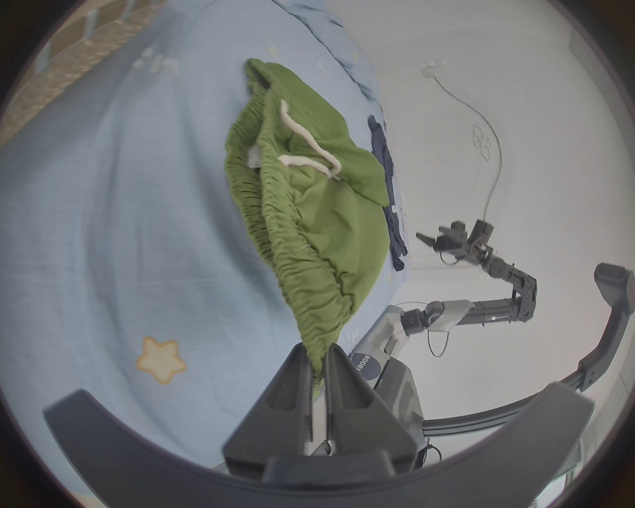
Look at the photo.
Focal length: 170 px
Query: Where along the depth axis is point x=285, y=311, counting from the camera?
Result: Point x=285, y=311 sits about 18.5 centimeters away.
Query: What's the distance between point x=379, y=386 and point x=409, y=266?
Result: Close to 81.8 centimeters.
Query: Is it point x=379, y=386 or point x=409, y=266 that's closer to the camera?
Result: The nearer one is point x=379, y=386.
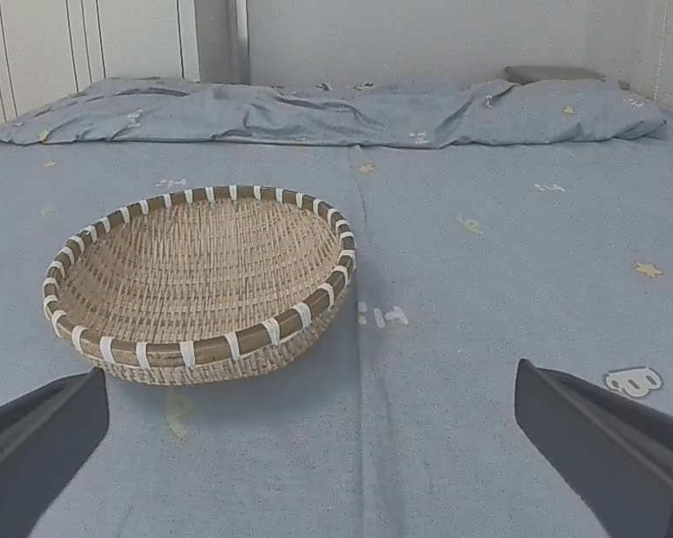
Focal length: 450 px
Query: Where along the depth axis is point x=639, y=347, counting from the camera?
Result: Point x=639, y=347 sits about 37.8 centimeters away.
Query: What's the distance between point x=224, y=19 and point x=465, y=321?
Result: Close to 163.0 centimeters.
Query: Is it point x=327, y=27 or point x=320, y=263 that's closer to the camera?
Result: The nearer one is point x=320, y=263.
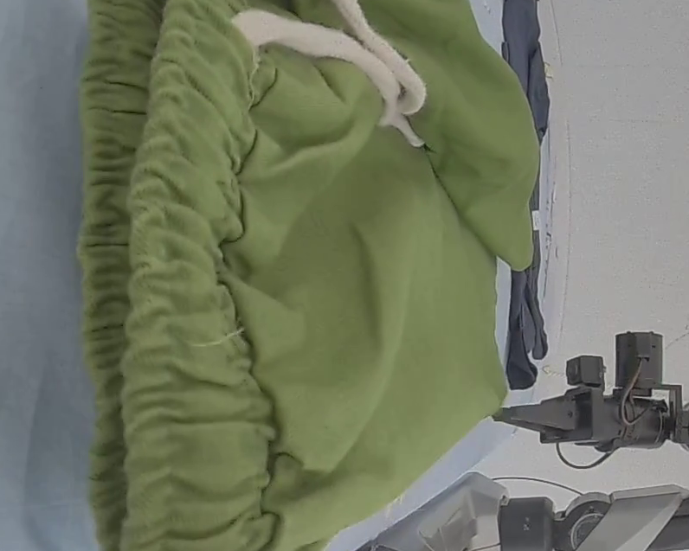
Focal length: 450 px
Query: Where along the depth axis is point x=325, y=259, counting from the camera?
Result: Point x=325, y=259 sits about 13.3 centimeters away.
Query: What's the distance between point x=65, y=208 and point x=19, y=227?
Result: Close to 1.4 centimeters.
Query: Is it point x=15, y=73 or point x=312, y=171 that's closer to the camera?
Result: The nearer one is point x=15, y=73.
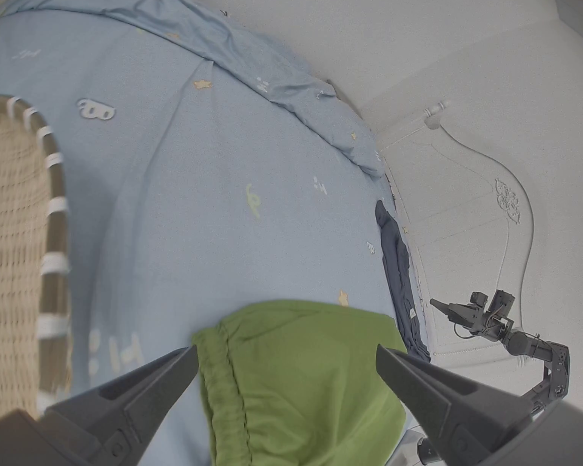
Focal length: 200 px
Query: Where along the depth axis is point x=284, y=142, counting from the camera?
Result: Point x=284, y=142 sits about 39.2 centimeters away.
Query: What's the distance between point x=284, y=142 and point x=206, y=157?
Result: Close to 20.2 centimeters.
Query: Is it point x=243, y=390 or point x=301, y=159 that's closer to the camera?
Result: The nearer one is point x=243, y=390.
